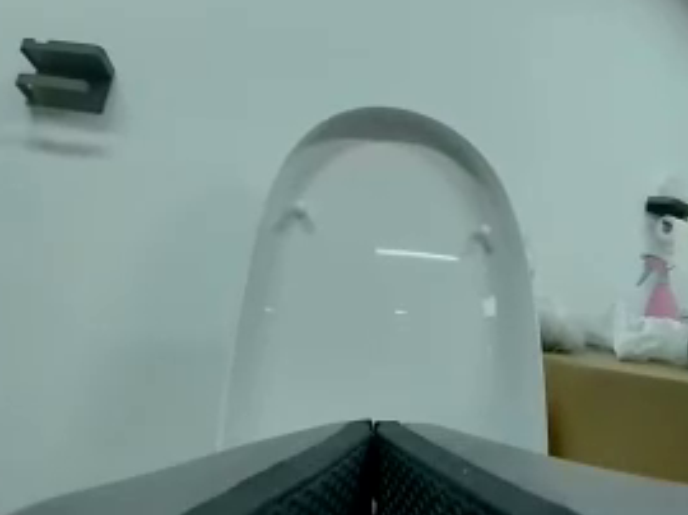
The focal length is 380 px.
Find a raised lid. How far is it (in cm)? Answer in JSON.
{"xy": [386, 279], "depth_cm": 50.3}
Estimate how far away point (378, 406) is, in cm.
44.7
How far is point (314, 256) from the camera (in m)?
0.49
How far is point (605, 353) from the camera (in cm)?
63.1
